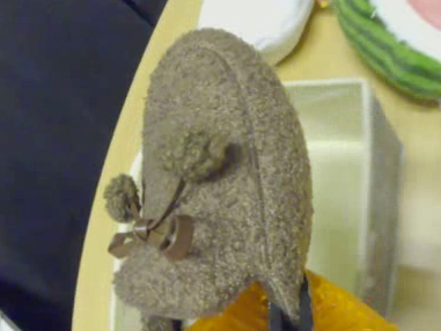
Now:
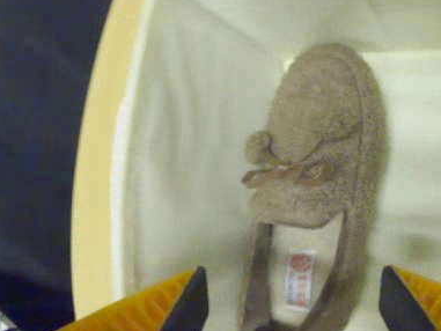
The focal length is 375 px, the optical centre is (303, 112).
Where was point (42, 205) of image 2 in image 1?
[52, 231]
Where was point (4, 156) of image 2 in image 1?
[26, 185]
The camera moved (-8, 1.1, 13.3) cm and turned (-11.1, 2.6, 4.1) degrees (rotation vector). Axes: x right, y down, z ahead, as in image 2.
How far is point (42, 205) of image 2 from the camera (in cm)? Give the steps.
In image 1: (52, 231)
Lens distortion: too large to triangulate
Depth by eye ≈ 72.9 cm
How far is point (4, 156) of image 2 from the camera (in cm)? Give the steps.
In image 1: (26, 185)
Lens distortion: too large to triangulate
Depth by eye ≈ 62.5 cm
